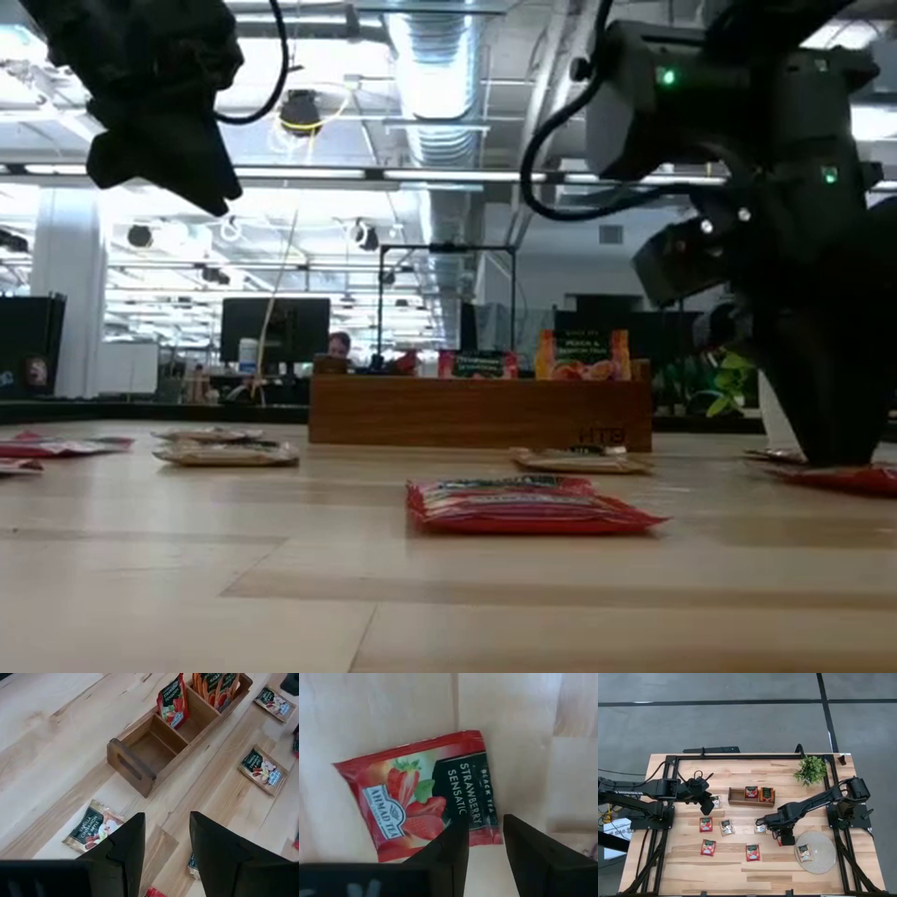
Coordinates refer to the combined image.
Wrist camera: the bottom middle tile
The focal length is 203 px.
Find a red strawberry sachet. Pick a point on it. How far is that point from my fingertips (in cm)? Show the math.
Where the fingertips would meet: pixel (486, 821), depth ≈ 10.9 cm
Red strawberry sachet: pixel (425, 791), depth ≈ 10.7 cm
Ahead = object depth - fingertip depth = 10.7 - 10.9 = -0.2 cm
Right of the fingertips ≈ -3.3 cm
Down from the fingertips ≈ -1.6 cm
Distance = sqrt(ahead^2 + right^2 + down^2) = sqrt((-0.2)^2 + (-3.3)^2 + (-1.6)^2) = 3.7 cm
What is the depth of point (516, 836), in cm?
8.5
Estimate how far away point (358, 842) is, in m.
0.13
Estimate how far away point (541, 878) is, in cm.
6.4
